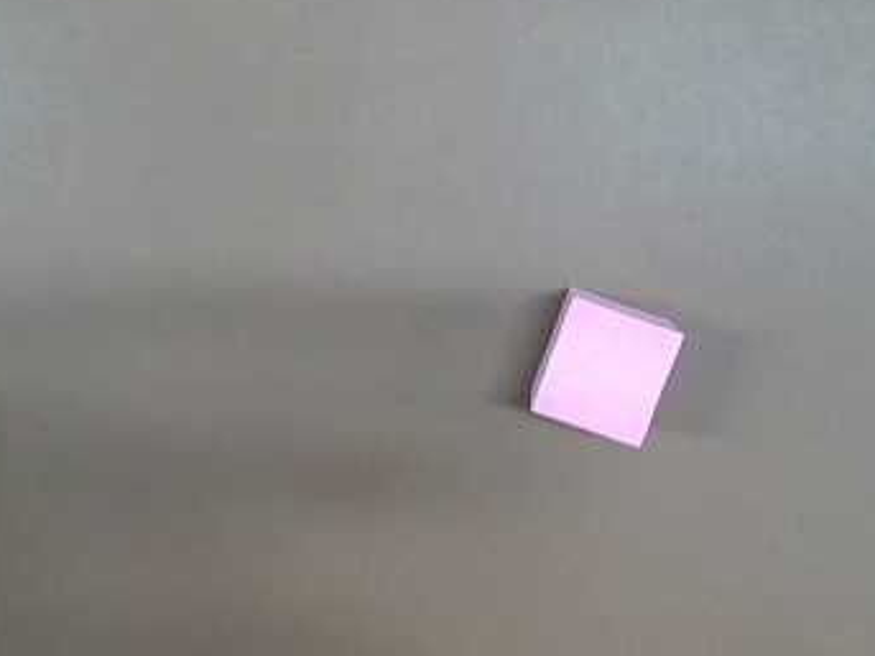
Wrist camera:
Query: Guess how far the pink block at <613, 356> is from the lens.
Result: 493 millimetres
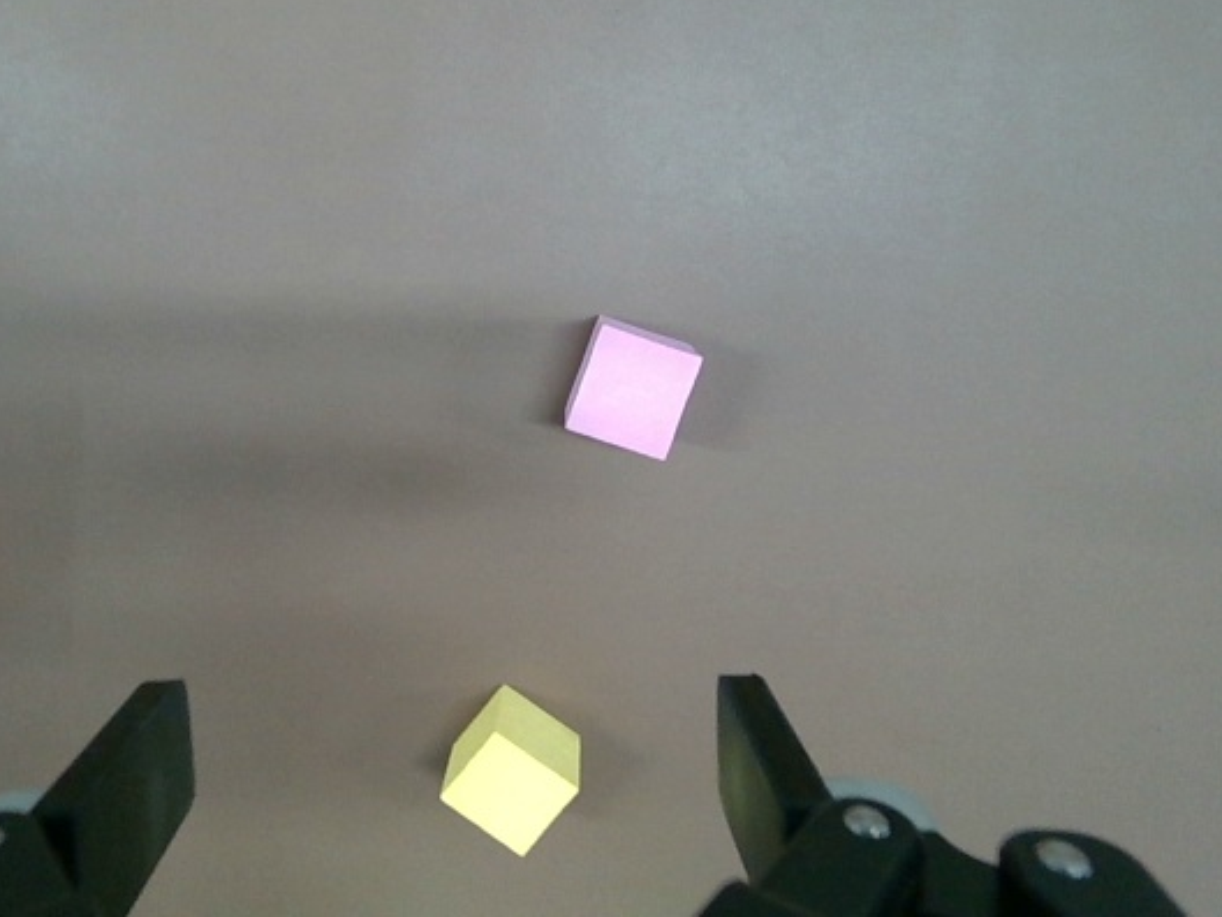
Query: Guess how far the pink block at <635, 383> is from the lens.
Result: 494 millimetres
